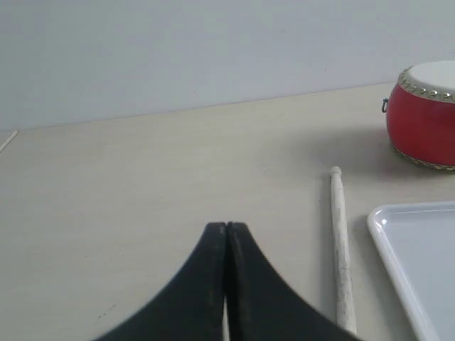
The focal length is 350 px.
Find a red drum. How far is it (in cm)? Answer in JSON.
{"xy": [426, 114], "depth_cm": 39.9}
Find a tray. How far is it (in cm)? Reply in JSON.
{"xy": [409, 266], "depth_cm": 32.1}
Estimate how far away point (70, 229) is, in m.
0.415
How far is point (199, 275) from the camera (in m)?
0.082
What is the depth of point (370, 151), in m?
0.485
